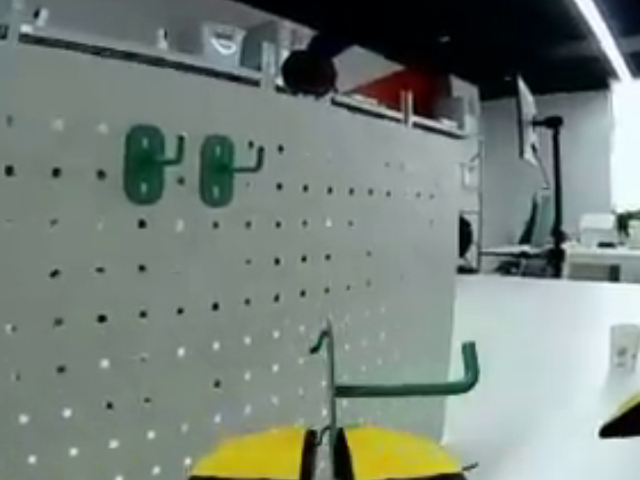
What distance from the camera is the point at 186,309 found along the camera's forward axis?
282mm

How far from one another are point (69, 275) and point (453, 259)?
409mm

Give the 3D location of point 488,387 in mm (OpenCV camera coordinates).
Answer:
(280, 251, 752)

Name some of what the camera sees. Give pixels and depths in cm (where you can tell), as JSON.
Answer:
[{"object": "white table", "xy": [586, 419], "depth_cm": 57.9}, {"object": "green hook", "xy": [394, 389]}]

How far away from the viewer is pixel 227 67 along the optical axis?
254.9 cm

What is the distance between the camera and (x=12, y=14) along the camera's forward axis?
1.62m

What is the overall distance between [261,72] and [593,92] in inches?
167.83

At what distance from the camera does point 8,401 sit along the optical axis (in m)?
0.20

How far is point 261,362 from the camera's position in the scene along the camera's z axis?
33.0 cm

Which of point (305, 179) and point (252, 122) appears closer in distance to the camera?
point (252, 122)

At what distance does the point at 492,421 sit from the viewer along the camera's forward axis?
0.62m

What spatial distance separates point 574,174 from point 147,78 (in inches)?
222.26

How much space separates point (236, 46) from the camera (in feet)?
8.57

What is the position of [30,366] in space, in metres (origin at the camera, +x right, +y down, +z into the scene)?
(-0.149, 0.068, 0.212)

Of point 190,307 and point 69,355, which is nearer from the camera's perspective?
point 69,355

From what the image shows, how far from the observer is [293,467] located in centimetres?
9.1

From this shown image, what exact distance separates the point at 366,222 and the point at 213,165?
0.16 m

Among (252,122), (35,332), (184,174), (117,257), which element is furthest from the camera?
(252,122)
